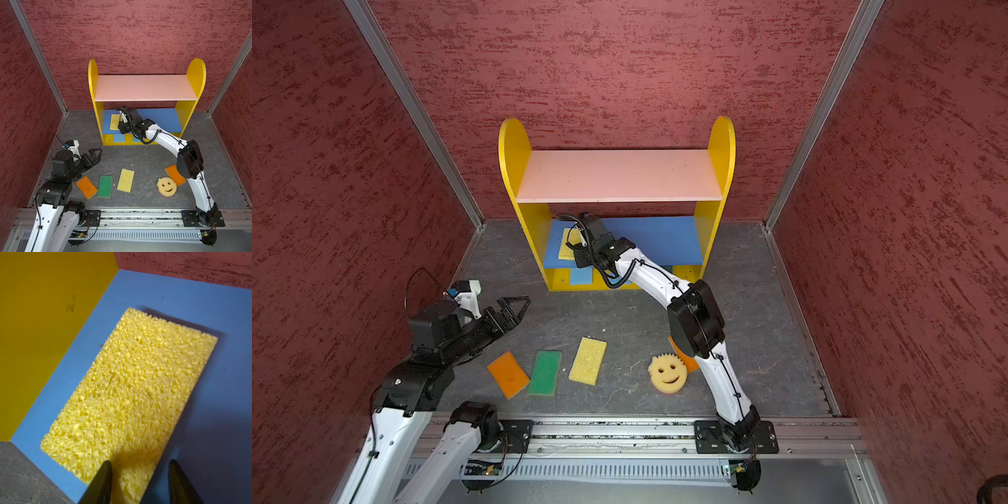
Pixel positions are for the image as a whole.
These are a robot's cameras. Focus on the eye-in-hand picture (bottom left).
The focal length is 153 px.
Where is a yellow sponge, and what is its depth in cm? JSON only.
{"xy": [134, 391], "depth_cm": 10.7}
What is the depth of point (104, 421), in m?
0.104
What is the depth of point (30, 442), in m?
0.130
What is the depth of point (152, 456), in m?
0.090
